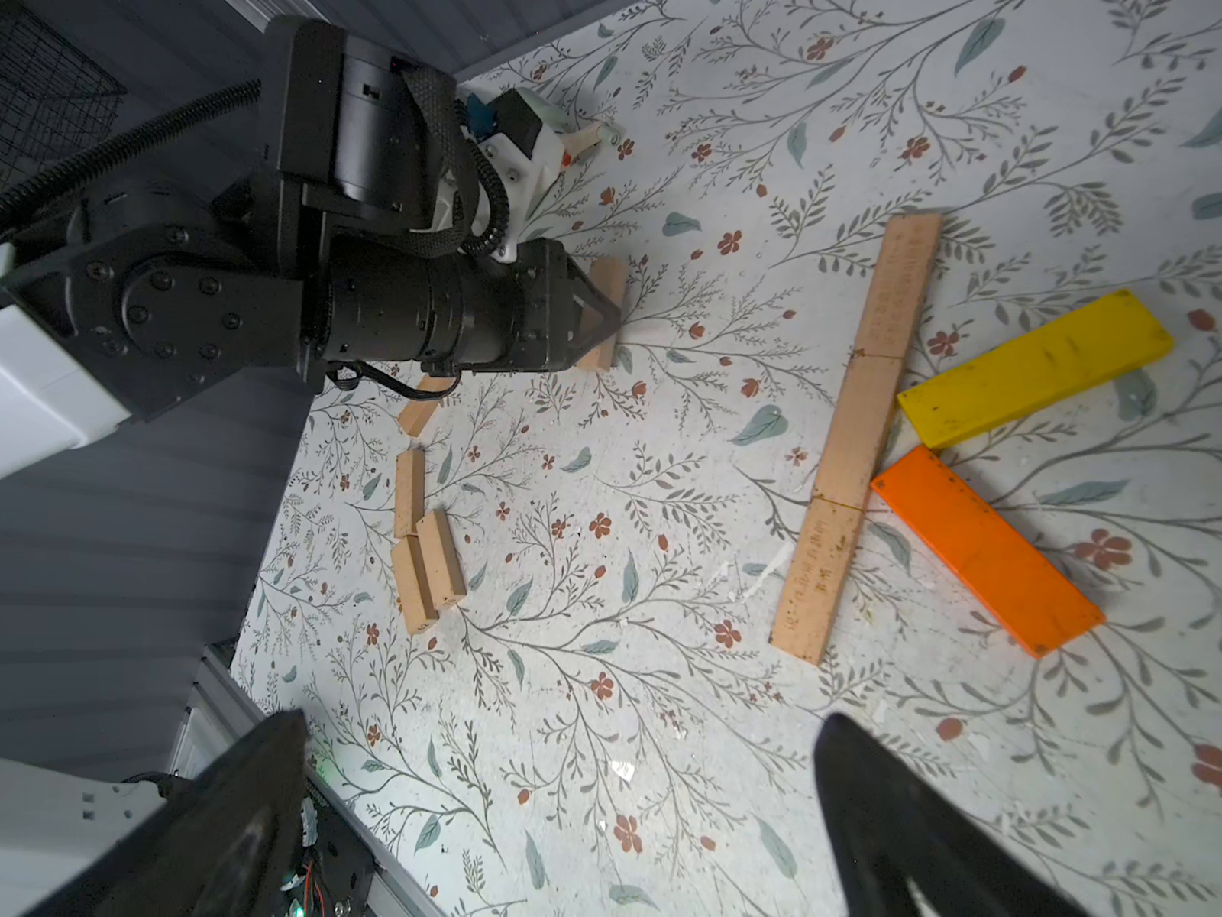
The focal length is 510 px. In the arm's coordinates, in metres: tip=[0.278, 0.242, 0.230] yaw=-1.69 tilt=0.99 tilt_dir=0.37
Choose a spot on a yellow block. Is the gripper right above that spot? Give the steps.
Yellow block: pixel (1107, 338)
Where the gripper would land: (815, 693)
Error right in the picture ~ 0.140 m
Error up in the picture ~ 0.134 m
Picture right, in the arm's axes = (cos(yaw), sin(yaw)) = (cos(-1.69), sin(-1.69)) = (-0.119, -0.993)
Picture up, in the arm's axes = (-sin(yaw), cos(yaw)) = (0.993, -0.119)
Move = error right * picture right + error up * picture up = 0.140 * (-0.119, -0.993) + 0.134 * (0.993, -0.119) = (0.116, -0.155) m
Goal = tip + move = (0.278, 0.242) + (0.116, -0.155) = (0.394, 0.087) m
Length of the move = sqrt(0.116**2 + (-0.155)**2) = 0.194 m
Lined up (within 0.02 m)? 0.194 >= 0.02, so no
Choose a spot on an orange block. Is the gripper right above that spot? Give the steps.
Orange block: pixel (970, 536)
Where the gripper would land: (815, 693)
Error right in the picture ~ 0.077 m
Error up in the picture ~ 0.063 m
Picture right, in the arm's axes = (cos(yaw), sin(yaw)) = (cos(-1.69), sin(-1.69)) = (-0.119, -0.993)
Picture up, in the arm's axes = (-sin(yaw), cos(yaw)) = (0.993, -0.119)
Move = error right * picture right + error up * picture up = 0.077 * (-0.119, -0.993) + 0.063 * (0.993, -0.119) = (0.053, -0.084) m
Goal = tip + move = (0.278, 0.242) + (0.053, -0.084) = (0.331, 0.158) m
Length of the move = sqrt(0.053**2 + (-0.084)**2) = 0.099 m
Lined up (within 0.02 m)? 0.099 >= 0.02, so no
